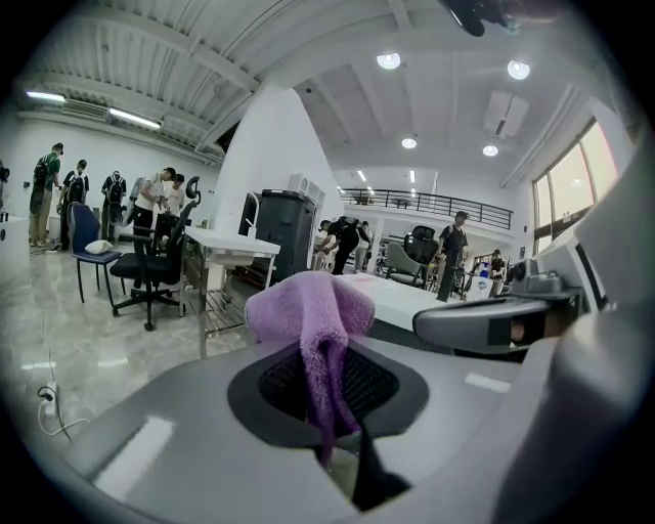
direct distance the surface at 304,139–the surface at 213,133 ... 186 cm
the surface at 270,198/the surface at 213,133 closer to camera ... the surface at 270,198
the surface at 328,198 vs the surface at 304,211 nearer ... the surface at 304,211
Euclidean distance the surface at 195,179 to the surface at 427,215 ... 639 cm
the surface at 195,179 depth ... 97 cm
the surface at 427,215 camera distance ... 492 cm
